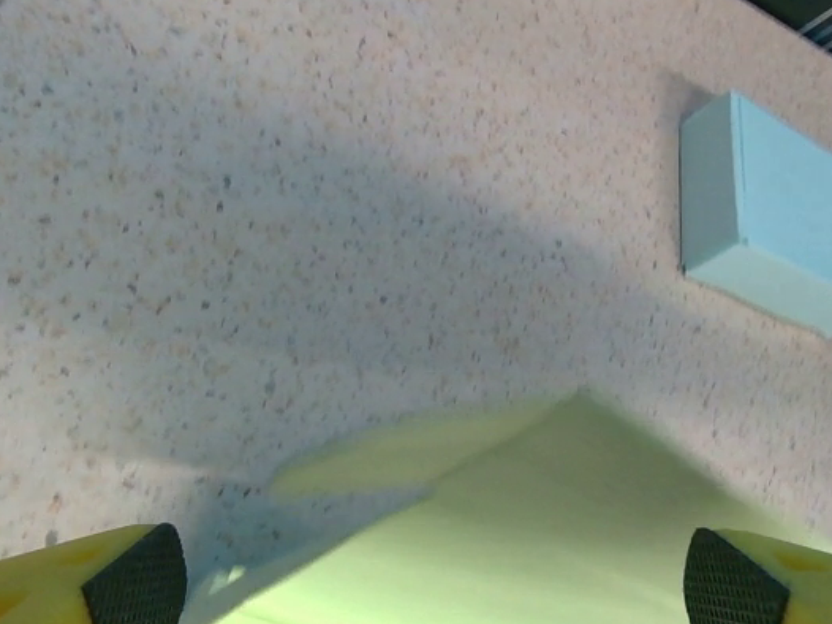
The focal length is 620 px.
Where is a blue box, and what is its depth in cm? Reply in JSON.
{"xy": [782, 222], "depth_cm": 35.6}
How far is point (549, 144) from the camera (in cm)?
33.9
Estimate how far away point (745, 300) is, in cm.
38.9
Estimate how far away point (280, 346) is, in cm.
24.1
